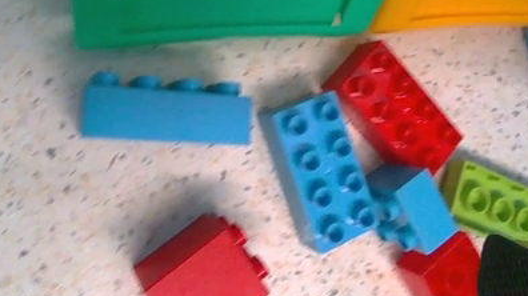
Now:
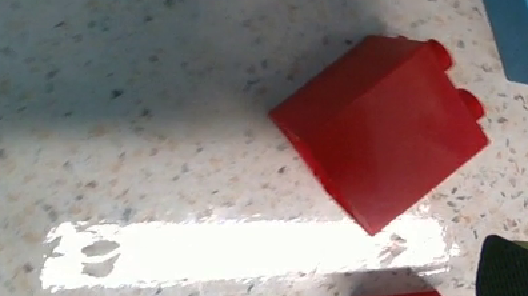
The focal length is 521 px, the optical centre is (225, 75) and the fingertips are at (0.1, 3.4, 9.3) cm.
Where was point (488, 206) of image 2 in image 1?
out of view
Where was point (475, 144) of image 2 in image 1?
[258, 295]
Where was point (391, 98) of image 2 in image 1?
[204, 263]
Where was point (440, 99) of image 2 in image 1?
[237, 263]
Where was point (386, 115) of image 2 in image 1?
[200, 275]
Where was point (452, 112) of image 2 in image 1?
[244, 273]
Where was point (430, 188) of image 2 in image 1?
out of view
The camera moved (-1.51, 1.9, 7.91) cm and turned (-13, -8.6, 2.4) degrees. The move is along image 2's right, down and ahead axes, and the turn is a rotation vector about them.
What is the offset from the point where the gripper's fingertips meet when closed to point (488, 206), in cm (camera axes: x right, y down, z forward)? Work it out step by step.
Match in image 1: out of view, so can't triangulate
Estimated depth ≈ 16.5 cm
Right of the camera = (x - centre x) · depth / focal length = (488 - 225) · 16.5 / 521 = 8.3 cm
Down from the camera = (y - centre y) · depth / focal length = (206 - 75) · 16.5 / 521 = 4.1 cm
Offset = (right, down, depth) - fingertips = (8.3, 4.1, 16.5) - (0.1, 3.4, 9.3) = (8.2, 0.7, 7.2) cm
Is that point where the fingertips would close? no
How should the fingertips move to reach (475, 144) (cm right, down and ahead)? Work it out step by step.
Match in image 1: (258, 295)
Lens distortion: small
Without the rotation = (258, 295) rotated by (13, 8.6, -2.4) degrees = (340, 166)
Parallax in x = 340 - 475 = -135 px
Pixels from centre = 340 - 225 = 115 px
Depth = (focal length · move right - pixels from centre · move ahead) / parallax = (521 · (-1.51) - 115 · 7.91) / (-135) = (-786.71 - 909.65) / (-135) = -1696.36 / (-135) = 12.6 cm
Right of the camera = (x - centre x) · depth / focal length = (475 - 225) · 12.6 / 521 = 6.0 cm
Down from the camera = (y - centre y) · depth / focal length = (144 - 75) · 12.6 / 521 = 1.7 cm
Offset = (right, down, depth) - fingertips = (6.0, 1.7, 12.6) - (0.1, 3.4, 9.3) = (5.9, -1.7, 3.3) cm
Is that point where the fingertips would close? no
